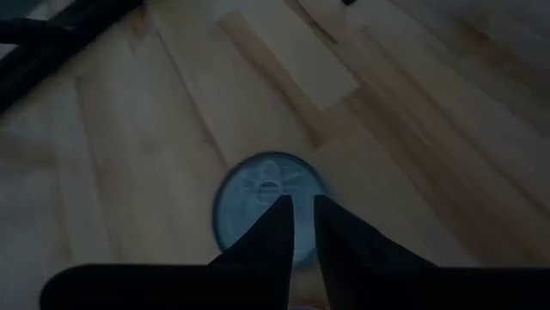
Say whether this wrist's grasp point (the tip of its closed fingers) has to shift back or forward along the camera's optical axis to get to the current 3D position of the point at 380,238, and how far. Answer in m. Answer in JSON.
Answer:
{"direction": "back", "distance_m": 0.041}

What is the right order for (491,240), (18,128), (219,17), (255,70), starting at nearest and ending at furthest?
(491,240) → (255,70) → (219,17) → (18,128)

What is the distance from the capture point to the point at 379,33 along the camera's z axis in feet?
0.810

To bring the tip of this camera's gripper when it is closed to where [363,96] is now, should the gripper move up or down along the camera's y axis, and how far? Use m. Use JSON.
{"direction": "up", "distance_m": 0.069}

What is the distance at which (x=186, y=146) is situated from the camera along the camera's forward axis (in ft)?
0.898

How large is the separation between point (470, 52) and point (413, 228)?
0.474ft

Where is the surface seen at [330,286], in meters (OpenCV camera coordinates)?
(0.016, 0.038, 0.083)

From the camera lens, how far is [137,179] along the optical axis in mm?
280

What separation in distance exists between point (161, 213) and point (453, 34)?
0.295 m

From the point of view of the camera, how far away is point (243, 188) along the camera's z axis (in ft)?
0.670

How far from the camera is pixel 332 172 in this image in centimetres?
21.9

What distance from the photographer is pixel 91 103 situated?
1.138 feet

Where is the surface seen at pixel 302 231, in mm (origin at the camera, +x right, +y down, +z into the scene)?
(17, 48, 182)

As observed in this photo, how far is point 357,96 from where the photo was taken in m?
0.233

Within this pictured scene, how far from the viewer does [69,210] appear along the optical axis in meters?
0.297

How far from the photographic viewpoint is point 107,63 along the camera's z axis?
364mm

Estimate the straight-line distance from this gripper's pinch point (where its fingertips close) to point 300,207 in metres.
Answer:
0.080

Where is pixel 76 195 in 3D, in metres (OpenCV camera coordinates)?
(-0.217, 0.043, 0.301)

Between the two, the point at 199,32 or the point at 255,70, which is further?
the point at 199,32

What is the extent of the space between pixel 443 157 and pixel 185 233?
0.213m

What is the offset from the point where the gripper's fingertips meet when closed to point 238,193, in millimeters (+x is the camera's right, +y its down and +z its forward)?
(-38, 8, 95)

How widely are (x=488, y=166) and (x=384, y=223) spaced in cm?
7.8

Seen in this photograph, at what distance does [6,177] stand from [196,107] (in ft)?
0.918

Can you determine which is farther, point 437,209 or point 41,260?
point 41,260

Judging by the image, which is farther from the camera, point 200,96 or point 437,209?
point 200,96

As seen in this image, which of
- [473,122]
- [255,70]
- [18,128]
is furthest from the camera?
[18,128]

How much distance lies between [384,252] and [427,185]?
15.6 cm
